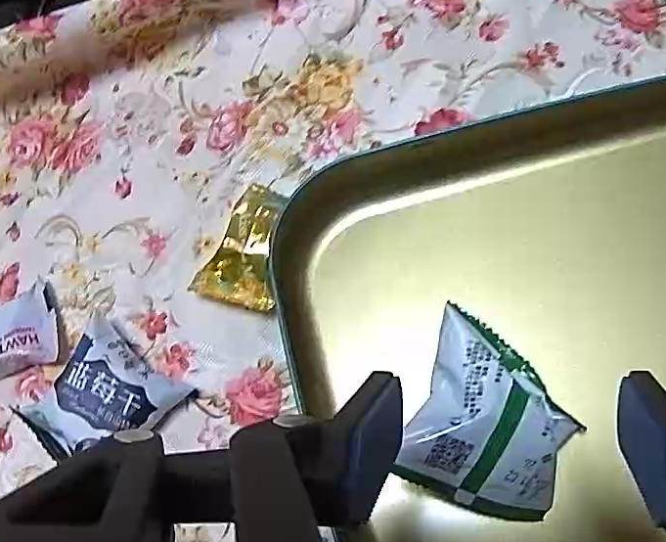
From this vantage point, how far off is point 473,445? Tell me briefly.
Along the camera's viewing axis, point 473,445 is 218 millimetres out.

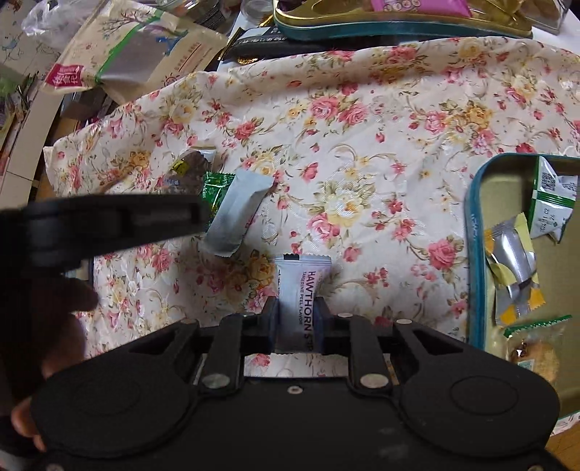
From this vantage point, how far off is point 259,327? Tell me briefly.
Along the camera's viewing axis, point 259,327 is 96 millimetres out.

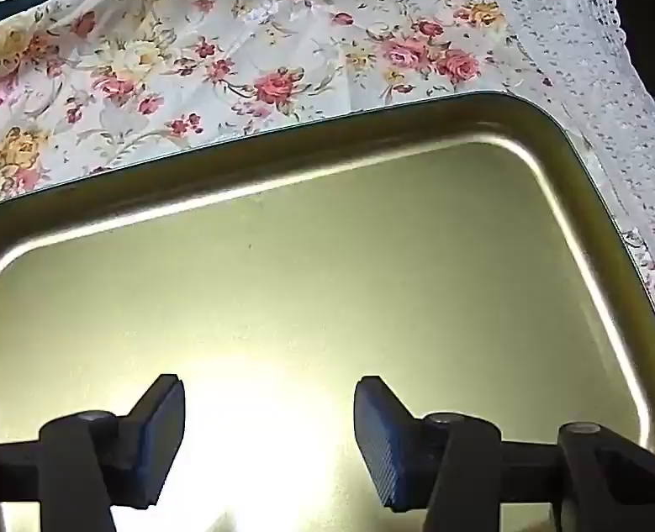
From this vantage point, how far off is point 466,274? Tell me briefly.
Along the camera's viewing axis, point 466,274 is 294 millimetres out.

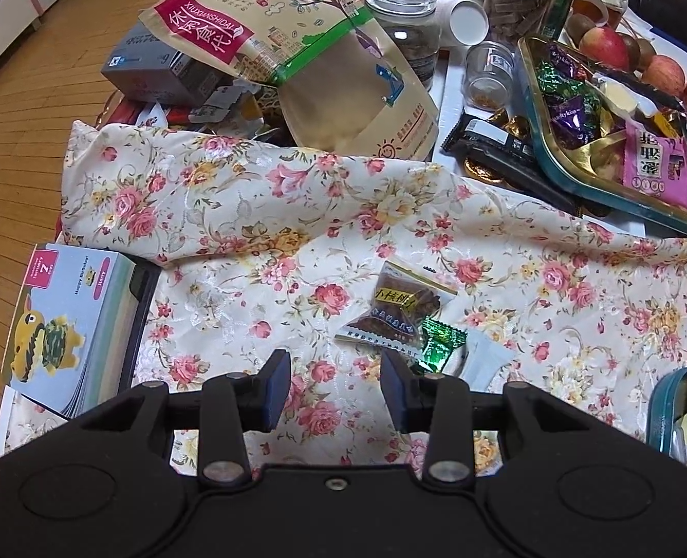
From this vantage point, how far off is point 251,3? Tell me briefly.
Along the camera's viewing axis, point 251,3 is 220 millimetres out.

